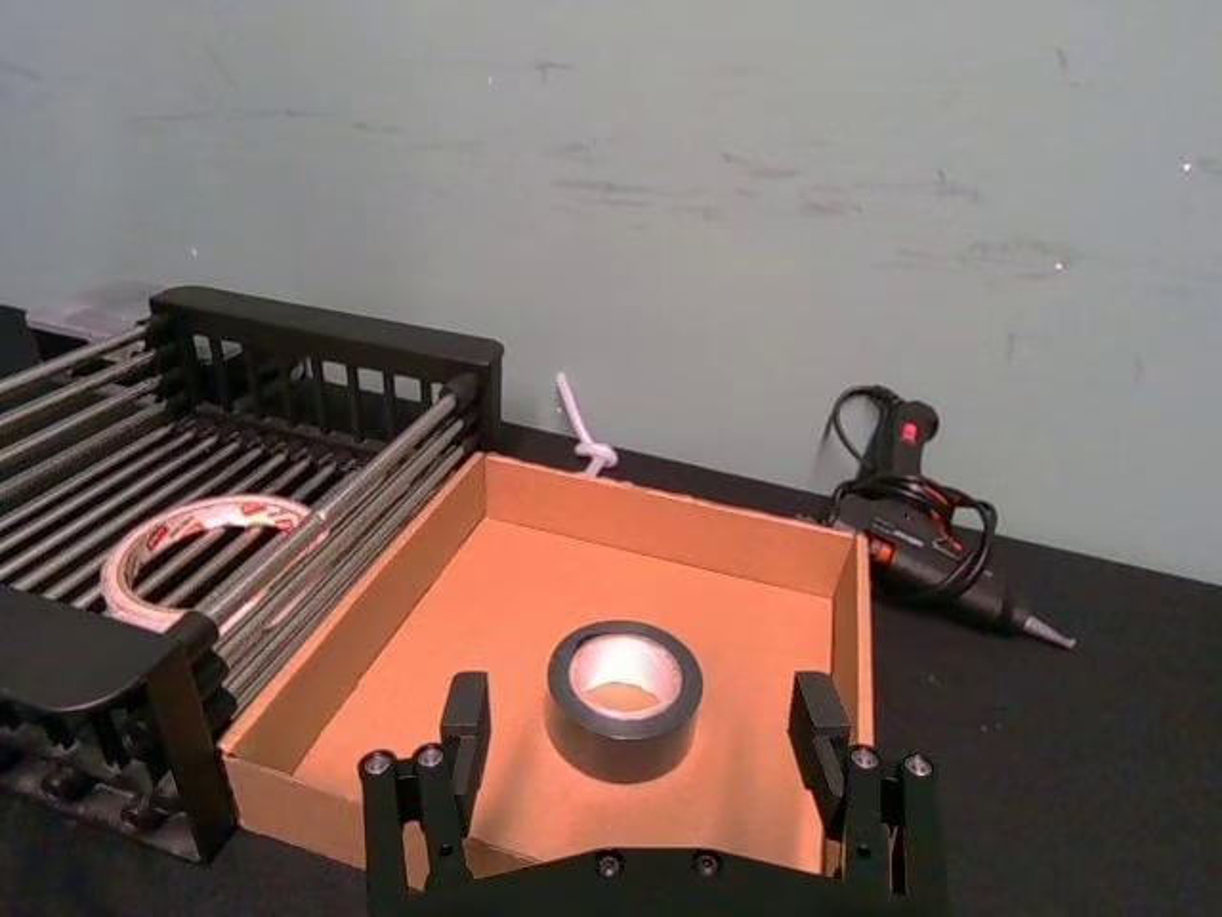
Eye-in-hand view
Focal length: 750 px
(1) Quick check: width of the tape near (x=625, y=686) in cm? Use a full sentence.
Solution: A gripper closing on the tape near (x=625, y=686) needs an opening of about 5.4 centimetres.
